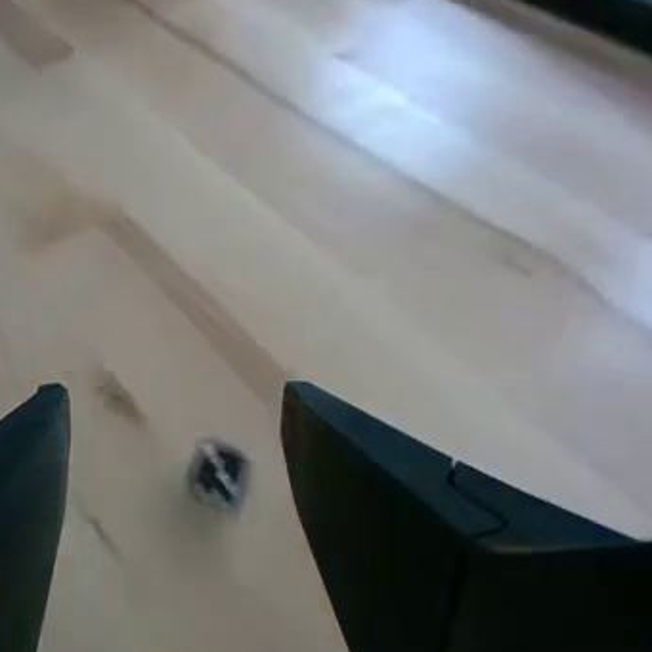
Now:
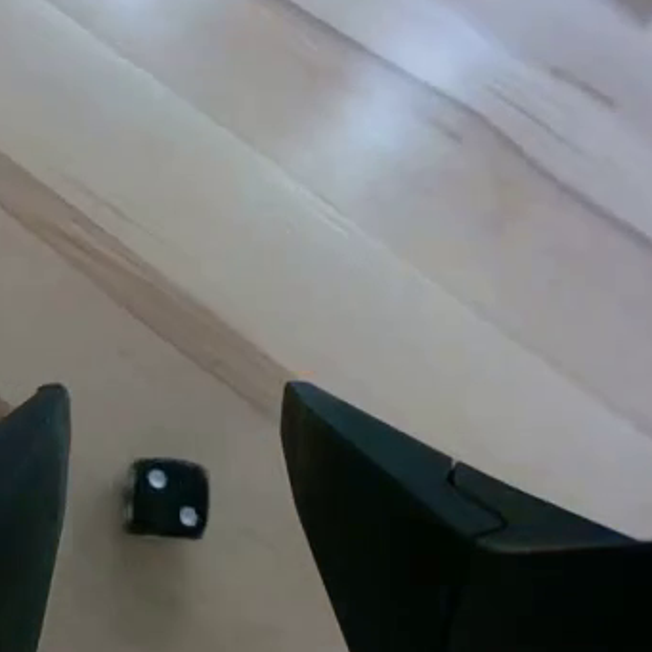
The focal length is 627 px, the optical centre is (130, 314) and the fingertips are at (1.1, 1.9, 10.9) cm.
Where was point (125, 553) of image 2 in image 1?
[187, 512]
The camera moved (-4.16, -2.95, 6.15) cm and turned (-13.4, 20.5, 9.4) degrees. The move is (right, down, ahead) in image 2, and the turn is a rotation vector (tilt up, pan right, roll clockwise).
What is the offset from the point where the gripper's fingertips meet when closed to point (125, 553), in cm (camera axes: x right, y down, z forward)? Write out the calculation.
In image 1: (187, 512)
Lens distortion: small
With the camera's turn undone = (187, 512) rotated by (13.4, -20.5, -9.4) degrees = (-19, 368)
Shift in y = 368 - 553 = -185 px
Pixels from centre = 368 - 314 = 54 px
Depth = (focal length · move down - pixels from centre · move ahead) / shift = (627 · (-2.95) - 54 · 6.15) / (-185) = (-1849.65 - 332.1) / (-185) = -2181.75 / (-185) = 11.8 cm
Right of the camera = (x - centre x) · depth / focal length = (125 - 130) · 11.8 / 627 = -0.1 cm
Down from the camera = (y - centre y) · depth / focal length = (553 - 314) · 11.8 / 627 = 4.5 cm
From the fingertips = (right, down, depth) - fingertips = (-0.1, 4.5, 11.8) - (1.1, 1.9, 10.9) = (-1.2, 2.6, 0.9) cm
Would closing now pinch that exact spot? no
